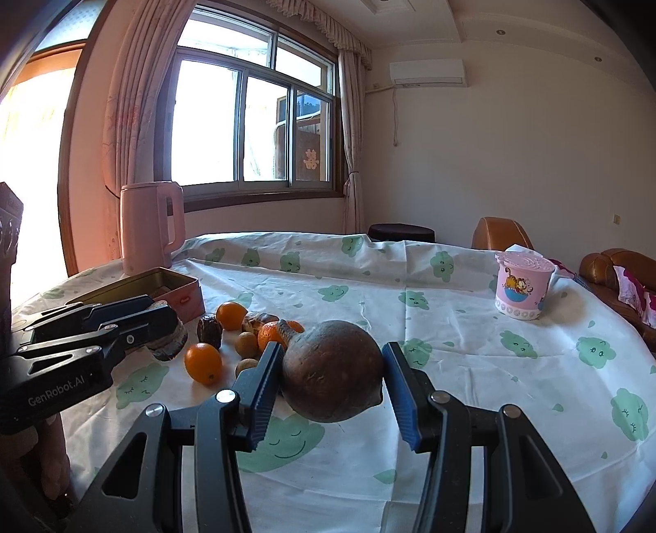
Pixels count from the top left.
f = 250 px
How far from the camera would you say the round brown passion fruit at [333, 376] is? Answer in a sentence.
In this image, the depth of the round brown passion fruit at [333, 376] is roughly 93 millimeters.

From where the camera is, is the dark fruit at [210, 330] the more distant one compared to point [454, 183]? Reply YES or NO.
NO

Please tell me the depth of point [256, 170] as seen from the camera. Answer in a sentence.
The camera sees point [256, 170] at a depth of 1648 millimeters.

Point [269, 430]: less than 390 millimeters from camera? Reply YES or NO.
YES

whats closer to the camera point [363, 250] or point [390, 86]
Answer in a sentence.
Weighing point [363, 250] against point [390, 86] for camera distance, the nearer is point [363, 250].

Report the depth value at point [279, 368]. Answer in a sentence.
The camera's distance to point [279, 368] comes out to 105 millimeters.

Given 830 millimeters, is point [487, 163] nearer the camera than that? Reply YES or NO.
NO

